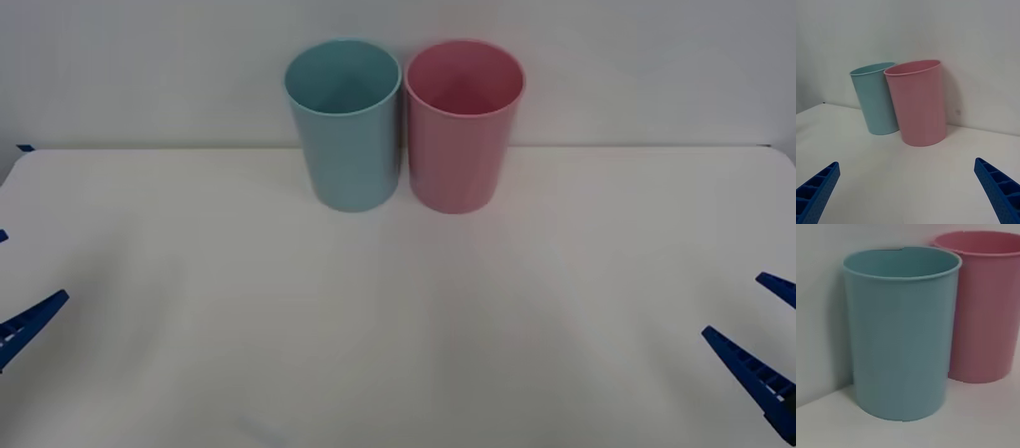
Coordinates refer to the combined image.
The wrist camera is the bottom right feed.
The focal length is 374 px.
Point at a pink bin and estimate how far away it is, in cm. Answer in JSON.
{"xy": [990, 305], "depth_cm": 56.8}
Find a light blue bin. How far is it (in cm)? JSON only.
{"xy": [900, 333], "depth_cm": 48.8}
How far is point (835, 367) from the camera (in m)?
0.623
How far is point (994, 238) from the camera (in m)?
0.656
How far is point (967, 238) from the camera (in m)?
0.659
